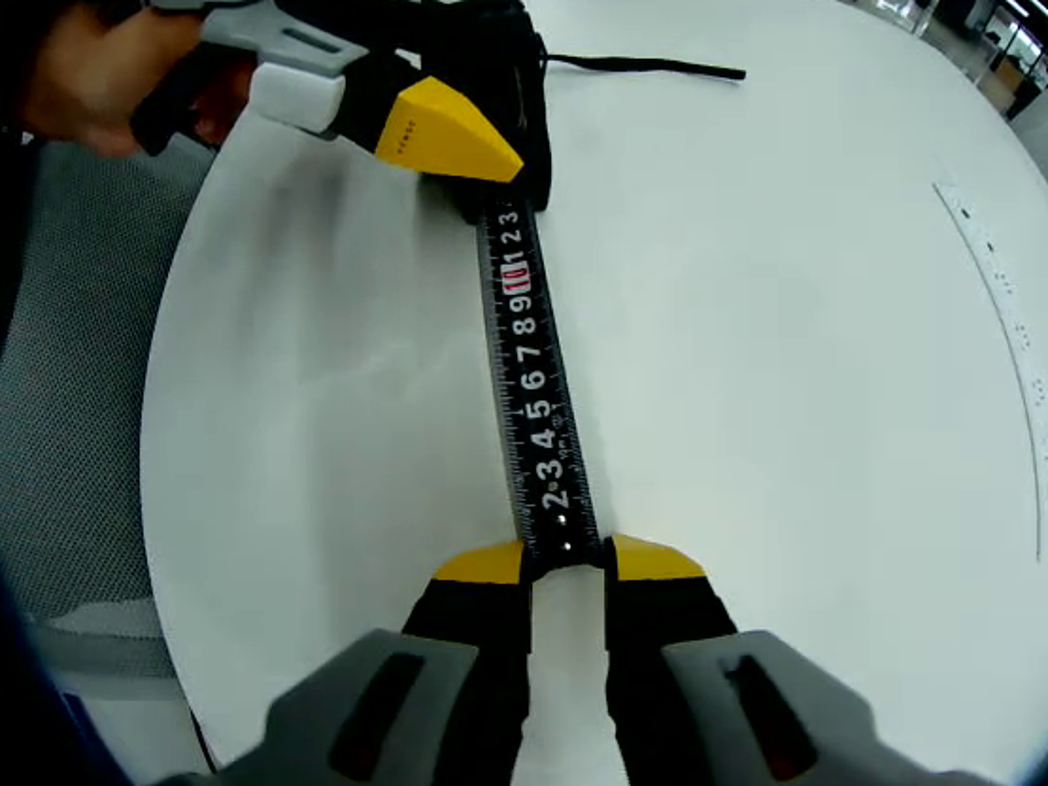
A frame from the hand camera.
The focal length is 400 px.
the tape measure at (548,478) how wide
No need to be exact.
2 cm

